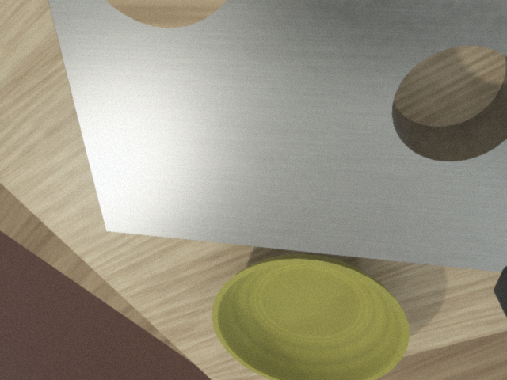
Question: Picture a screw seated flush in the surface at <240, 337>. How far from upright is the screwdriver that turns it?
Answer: about 54°

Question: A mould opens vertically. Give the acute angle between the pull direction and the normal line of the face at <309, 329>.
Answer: about 0°

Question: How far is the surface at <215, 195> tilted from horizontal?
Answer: about 0°

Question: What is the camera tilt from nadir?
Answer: about 36°

